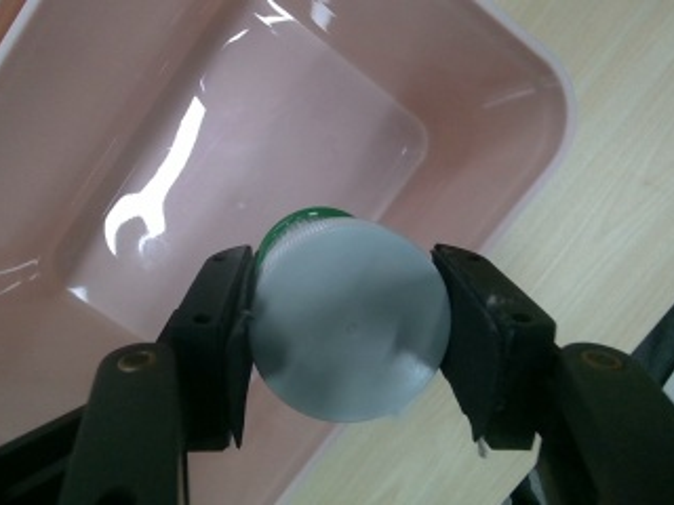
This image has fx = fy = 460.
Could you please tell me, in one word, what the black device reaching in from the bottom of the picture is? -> Gripper
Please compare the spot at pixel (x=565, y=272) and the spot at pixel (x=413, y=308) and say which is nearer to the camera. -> The spot at pixel (x=413, y=308).
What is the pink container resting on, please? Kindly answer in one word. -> Table
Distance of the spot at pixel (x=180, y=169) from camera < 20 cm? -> No.
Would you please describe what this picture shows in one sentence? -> A black robotic gripper holds an object with a round, whitish top and a bit of green behind it, above a glossy pink tray on a light wood-grain surface.
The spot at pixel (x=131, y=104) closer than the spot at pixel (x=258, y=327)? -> No.
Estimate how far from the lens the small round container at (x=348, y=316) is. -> 8.9 cm.
